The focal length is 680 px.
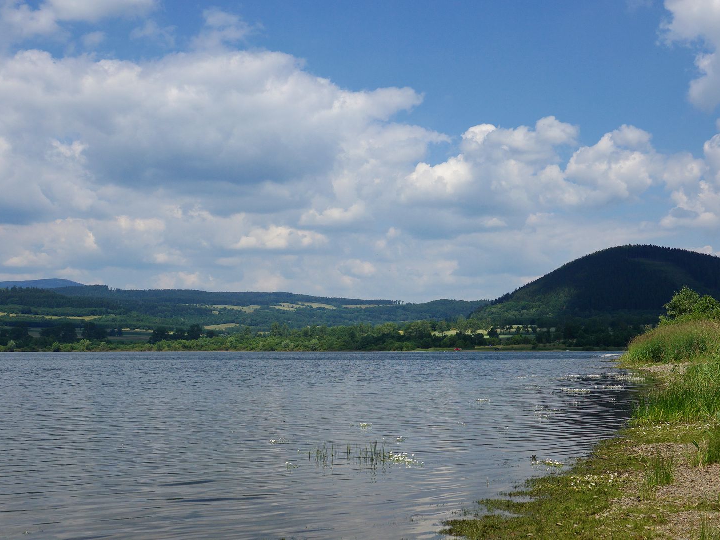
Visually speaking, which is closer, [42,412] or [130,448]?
[130,448]

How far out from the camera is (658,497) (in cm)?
1738

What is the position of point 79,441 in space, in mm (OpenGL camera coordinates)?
(-13535, -8309, -33398)

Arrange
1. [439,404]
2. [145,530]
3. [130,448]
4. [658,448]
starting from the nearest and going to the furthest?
[145,530] < [658,448] < [130,448] < [439,404]

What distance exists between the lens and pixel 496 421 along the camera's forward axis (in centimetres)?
3876

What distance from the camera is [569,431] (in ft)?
110

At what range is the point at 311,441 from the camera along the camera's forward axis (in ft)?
107

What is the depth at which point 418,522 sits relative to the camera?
17.0m

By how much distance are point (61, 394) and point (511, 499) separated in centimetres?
5554

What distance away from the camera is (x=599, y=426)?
34725mm

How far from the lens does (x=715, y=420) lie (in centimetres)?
2618

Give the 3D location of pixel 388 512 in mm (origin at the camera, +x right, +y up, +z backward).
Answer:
(774, -6480, -18235)

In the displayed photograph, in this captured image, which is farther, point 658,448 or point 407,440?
point 407,440

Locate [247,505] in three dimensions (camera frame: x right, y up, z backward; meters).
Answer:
(-3.19, -6.70, -19.54)

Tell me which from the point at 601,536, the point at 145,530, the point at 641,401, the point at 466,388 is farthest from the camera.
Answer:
the point at 466,388

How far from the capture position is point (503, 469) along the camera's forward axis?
78.6 feet

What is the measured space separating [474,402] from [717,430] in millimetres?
30692

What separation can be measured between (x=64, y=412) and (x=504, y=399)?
32.2m

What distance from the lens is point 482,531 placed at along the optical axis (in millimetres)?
15644

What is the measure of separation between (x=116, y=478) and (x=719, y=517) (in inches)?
745

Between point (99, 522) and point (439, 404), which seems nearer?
point (99, 522)

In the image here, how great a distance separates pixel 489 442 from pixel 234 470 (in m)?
11.7

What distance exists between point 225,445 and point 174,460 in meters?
4.07
